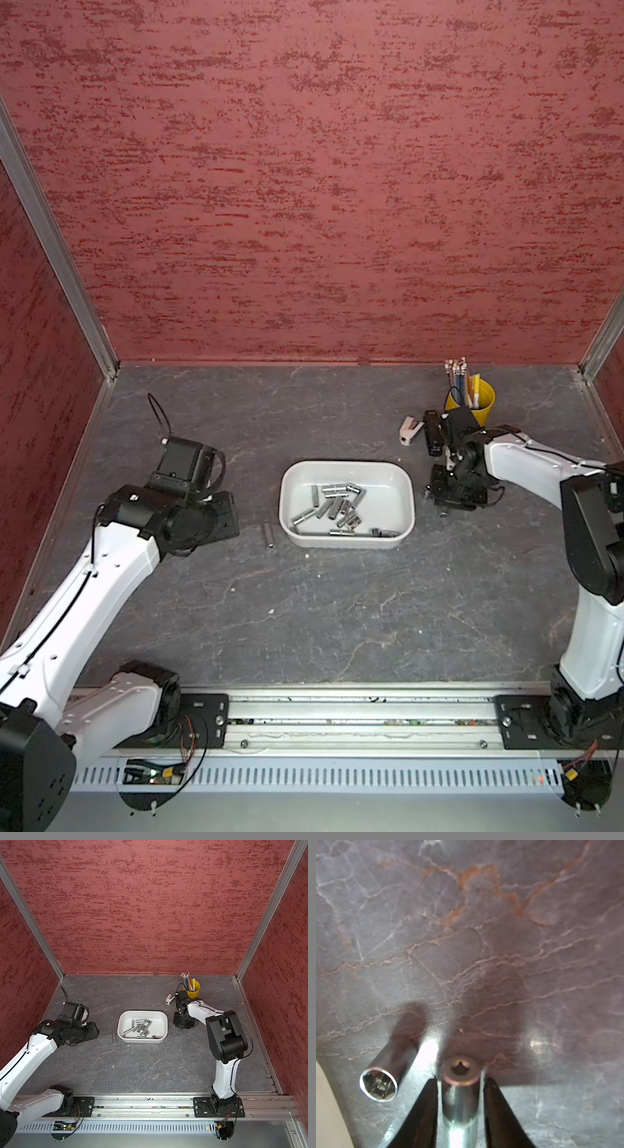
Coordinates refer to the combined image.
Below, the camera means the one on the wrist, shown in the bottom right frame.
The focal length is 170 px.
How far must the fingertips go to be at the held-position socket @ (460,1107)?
Distance is 13 mm.
